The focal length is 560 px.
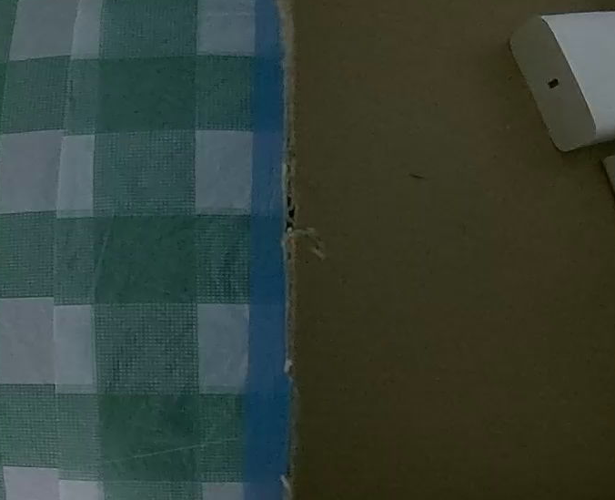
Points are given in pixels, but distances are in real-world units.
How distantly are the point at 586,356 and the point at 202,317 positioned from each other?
0.154 m

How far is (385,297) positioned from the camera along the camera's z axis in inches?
7.72

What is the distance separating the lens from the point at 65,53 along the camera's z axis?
0.186 metres

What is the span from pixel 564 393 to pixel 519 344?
0.031 metres

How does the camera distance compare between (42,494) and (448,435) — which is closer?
(42,494)

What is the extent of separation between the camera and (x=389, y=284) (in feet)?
0.645

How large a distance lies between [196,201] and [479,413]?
0.129m

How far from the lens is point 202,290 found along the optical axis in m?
0.186

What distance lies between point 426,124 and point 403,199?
0.032 m

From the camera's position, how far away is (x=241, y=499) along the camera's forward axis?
17.9cm

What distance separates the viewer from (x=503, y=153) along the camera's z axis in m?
0.208

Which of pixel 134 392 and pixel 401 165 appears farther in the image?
pixel 401 165

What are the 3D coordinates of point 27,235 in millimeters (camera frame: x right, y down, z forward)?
(-95, -9, 177)

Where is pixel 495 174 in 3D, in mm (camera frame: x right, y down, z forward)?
(72, -32, 206)

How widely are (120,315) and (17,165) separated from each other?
0.220 ft

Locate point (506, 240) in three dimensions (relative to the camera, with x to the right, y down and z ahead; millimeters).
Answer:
(76, -7, 205)

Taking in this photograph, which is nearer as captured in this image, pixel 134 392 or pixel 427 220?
pixel 134 392

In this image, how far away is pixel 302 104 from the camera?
19.8 cm

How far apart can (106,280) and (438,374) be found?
122mm

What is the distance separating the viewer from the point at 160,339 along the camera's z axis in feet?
0.595

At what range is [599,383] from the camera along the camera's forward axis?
8.21 inches
